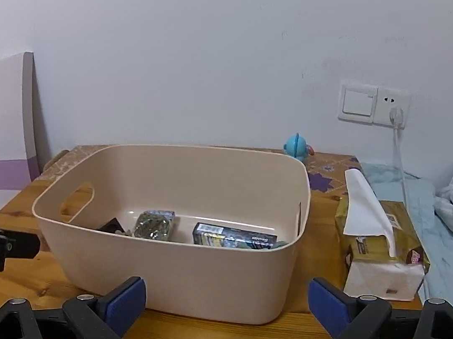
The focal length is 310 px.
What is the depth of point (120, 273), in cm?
28.8
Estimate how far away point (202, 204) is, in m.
0.459
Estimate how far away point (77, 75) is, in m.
0.668
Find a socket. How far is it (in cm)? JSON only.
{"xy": [390, 98], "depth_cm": 61.7}
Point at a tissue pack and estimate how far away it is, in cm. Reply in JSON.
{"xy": [370, 269], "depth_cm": 31.6}
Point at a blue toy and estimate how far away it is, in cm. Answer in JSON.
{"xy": [295, 146], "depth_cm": 60.9}
